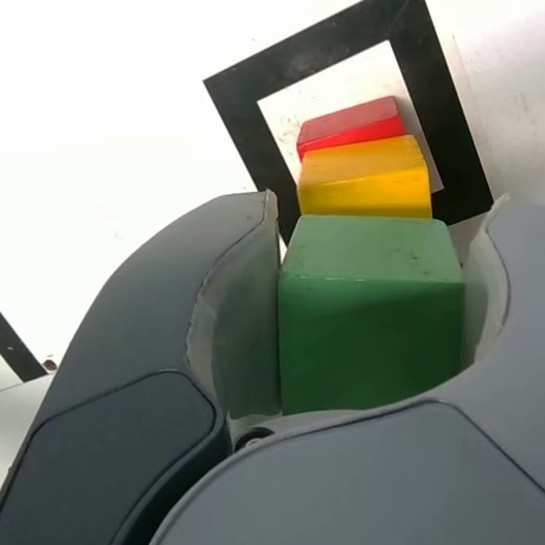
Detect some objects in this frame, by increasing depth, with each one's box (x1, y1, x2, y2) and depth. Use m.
yellow block: [298, 135, 431, 217]; 0.167 m
red block: [298, 96, 407, 158]; 0.199 m

